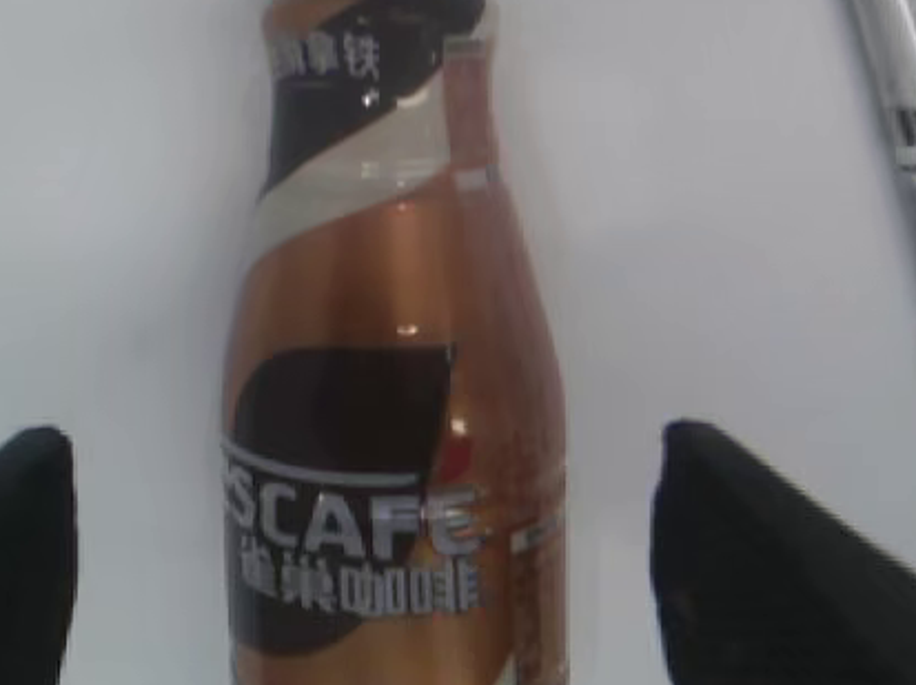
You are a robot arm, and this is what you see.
Q1. With 5cm more along my pointing direction, would I still be short of the bottle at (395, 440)?
a. Yes b. No
A1. b

Q2. Give me the side offset to the bottle, measured from the fingertips.
A2. 0.5cm right.

